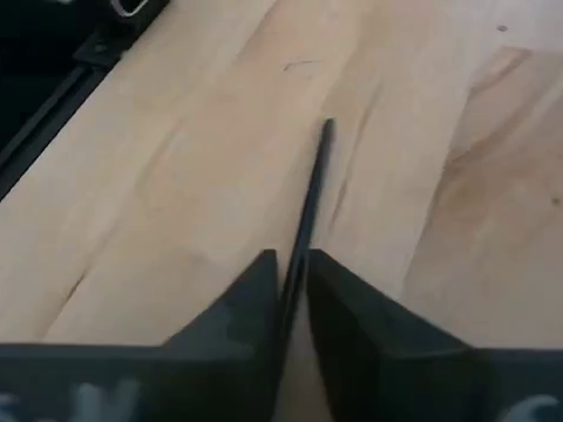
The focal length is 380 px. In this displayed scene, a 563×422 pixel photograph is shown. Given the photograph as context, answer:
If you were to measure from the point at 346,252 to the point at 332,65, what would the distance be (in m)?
0.059

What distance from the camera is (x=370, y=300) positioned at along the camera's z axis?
0.247ft

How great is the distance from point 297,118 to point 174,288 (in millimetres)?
57

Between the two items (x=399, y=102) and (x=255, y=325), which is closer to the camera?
(x=255, y=325)

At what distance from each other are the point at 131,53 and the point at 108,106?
2.3 cm

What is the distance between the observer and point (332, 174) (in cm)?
9.8

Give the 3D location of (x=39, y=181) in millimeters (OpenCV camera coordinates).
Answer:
(-75, -9, 113)

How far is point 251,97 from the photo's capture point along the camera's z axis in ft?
0.377

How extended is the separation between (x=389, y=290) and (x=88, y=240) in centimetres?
7.9

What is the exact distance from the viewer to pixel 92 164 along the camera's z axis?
0.113 metres

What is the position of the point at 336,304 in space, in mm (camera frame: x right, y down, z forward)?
(11, 20, 80)

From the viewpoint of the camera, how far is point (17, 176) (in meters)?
0.116

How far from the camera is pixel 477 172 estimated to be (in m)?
0.093

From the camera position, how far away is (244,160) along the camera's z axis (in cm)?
10.6

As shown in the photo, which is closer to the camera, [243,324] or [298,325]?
[243,324]

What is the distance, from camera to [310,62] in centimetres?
11.6

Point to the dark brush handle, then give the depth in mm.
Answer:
[298, 249], 92 mm

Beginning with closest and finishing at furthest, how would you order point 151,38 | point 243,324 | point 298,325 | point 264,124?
point 243,324, point 298,325, point 264,124, point 151,38

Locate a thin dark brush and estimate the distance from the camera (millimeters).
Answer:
(312, 186), 97 millimeters
